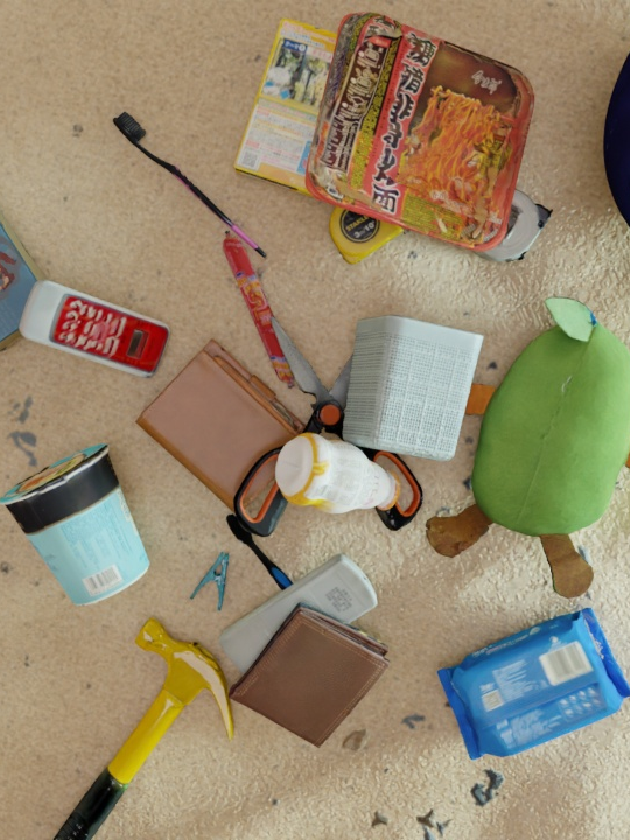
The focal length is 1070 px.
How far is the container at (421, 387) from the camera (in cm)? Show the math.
Opposite edges: (422, 320), (396, 453)
Actual size parallel to the image plane ~ 11.7 cm
Size in pixels = sqrt((422 - 396)**2 + (453 - 320)**2) = 136 px
Distance = focal length * actual size / size in pixels = 1070 * 11.7 / 136 = 92.1 cm
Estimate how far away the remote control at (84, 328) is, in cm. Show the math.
Opposite edges: (25, 306), (164, 351)
Actual size parallel to the image plane ~ 13.2 cm
Size in pixels = sqrt((164 - 25)**2 + (351 - 306)**2) = 146 px
Distance = focal length * actual size / size in pixels = 1070 * 13.2 / 146 = 96.7 cm
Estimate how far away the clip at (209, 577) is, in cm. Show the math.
Opposite edges: (228, 552), (216, 610)
Actual size parallel to the image plane ~ 5.5 cm
Size in pixels = sqrt((228 - 216)**2 + (610 - 552)**2) = 59 px
Distance = focal length * actual size / size in pixels = 1070 * 5.5 / 59 = 99.7 cm
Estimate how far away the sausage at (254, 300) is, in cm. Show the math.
Opposite edges: (227, 232), (292, 387)
Actual size parallel to the image plane ~ 15.4 cm
Size in pixels = sqrt((292 - 227)**2 + (387 - 232)**2) = 168 px
Distance = focal length * actual size / size in pixels = 1070 * 15.4 / 168 = 98.1 cm
